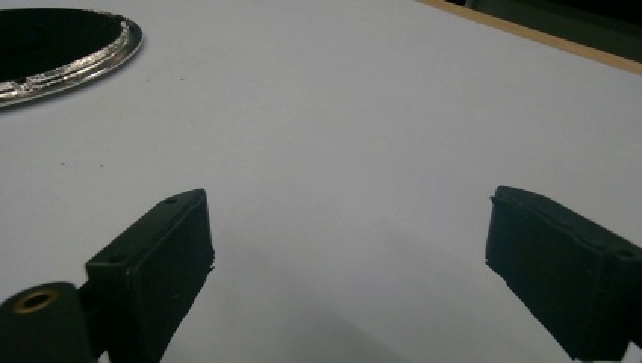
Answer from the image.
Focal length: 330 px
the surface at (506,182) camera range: 20 cm.
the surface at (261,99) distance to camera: 22 cm.
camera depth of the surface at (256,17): 30 cm.
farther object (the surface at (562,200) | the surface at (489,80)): The surface at (489,80).
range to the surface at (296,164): 19 cm.
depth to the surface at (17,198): 15 cm.
